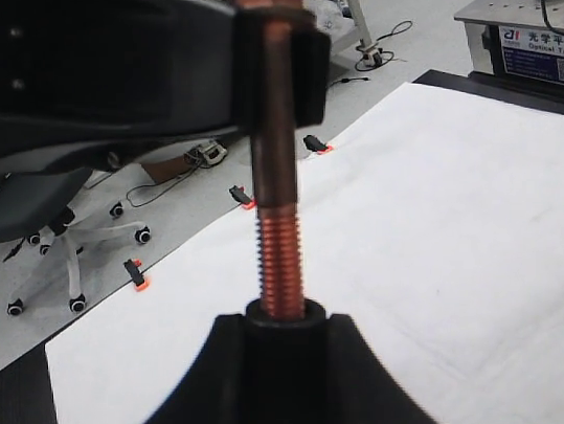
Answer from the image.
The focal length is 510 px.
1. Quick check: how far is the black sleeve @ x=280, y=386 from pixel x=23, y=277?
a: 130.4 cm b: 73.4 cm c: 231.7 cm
c
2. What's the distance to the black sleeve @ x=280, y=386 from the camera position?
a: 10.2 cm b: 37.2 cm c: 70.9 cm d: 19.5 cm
a
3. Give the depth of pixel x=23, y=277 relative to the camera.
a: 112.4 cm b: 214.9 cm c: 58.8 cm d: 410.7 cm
b
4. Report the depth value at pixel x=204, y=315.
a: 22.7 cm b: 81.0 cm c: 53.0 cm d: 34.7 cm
c
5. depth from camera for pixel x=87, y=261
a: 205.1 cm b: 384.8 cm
a
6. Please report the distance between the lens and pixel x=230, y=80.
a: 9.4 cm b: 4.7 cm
a
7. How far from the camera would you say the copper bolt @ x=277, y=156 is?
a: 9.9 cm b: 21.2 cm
a
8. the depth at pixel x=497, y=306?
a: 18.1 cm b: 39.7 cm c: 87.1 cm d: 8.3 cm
b
